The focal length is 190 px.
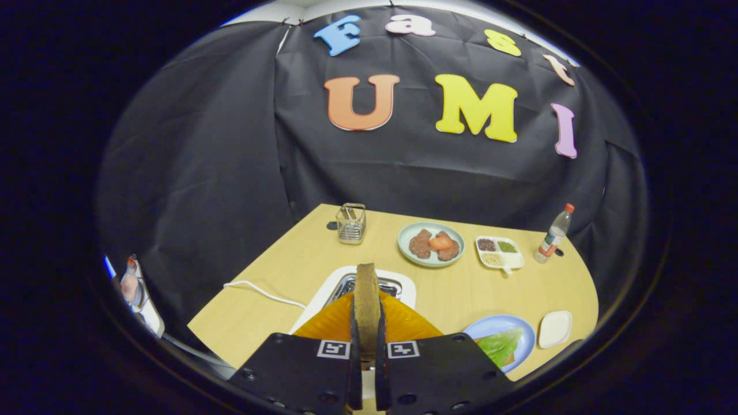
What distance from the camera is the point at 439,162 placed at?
714 millimetres

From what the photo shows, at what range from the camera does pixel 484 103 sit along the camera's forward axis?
1.756ft

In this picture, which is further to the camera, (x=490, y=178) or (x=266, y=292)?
(x=490, y=178)

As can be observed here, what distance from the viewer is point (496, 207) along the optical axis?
2.369ft

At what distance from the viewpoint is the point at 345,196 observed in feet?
2.88

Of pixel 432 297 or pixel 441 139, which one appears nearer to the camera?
pixel 432 297

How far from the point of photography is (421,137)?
687mm

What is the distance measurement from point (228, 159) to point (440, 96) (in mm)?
937

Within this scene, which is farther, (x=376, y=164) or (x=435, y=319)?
(x=376, y=164)

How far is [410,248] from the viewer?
20.76 inches

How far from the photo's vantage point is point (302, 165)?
841 millimetres

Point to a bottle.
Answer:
(554, 233)

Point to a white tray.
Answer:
[554, 328]

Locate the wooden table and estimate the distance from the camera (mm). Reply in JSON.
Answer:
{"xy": [288, 271], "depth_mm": 440}

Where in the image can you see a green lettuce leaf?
(500, 344)

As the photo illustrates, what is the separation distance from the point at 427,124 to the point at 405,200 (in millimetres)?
397

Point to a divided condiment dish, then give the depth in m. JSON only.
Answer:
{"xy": [499, 252], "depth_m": 0.473}

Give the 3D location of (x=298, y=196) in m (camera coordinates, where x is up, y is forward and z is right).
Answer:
(0.091, 0.927, -0.399)

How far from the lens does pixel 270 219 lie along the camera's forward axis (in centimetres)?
85.9

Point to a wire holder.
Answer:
(351, 223)

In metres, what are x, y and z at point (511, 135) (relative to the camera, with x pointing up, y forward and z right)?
(0.374, 0.562, 0.588)

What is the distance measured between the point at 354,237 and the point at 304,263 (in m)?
0.17

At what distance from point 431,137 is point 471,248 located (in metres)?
0.51
